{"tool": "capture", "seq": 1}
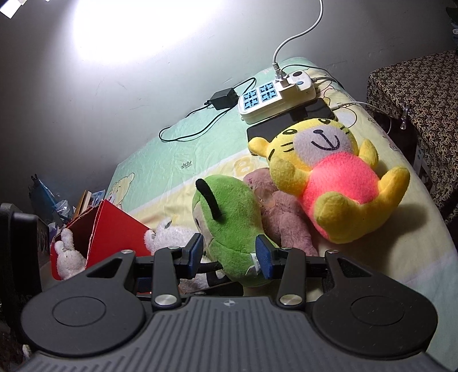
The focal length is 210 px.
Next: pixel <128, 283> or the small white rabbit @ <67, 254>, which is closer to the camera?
pixel <128, 283>
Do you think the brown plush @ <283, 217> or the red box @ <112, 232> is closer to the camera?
the brown plush
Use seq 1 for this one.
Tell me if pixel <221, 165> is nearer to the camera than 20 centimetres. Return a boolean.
false
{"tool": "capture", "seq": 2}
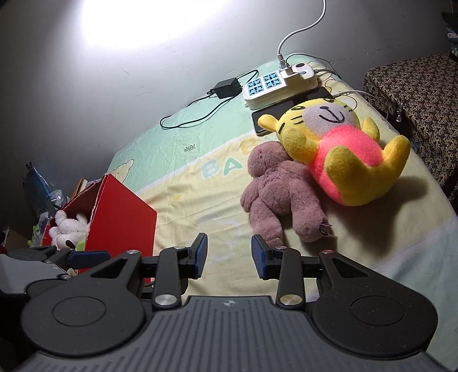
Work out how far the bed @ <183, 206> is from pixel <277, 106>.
approximately 26.7 centimetres
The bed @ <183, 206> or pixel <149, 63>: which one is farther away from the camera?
pixel <149, 63>
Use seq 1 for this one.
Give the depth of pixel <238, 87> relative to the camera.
approximately 58.2 centimetres
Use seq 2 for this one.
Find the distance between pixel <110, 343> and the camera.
approximately 3.4 centimetres
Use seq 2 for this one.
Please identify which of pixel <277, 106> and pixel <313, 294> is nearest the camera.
pixel <313, 294>
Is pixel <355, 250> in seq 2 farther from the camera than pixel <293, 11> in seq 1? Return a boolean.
false
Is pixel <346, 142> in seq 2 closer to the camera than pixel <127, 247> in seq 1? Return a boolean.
true
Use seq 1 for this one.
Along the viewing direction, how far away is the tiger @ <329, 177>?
approximately 19.1 centimetres
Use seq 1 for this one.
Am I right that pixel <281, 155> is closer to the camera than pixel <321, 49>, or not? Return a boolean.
true
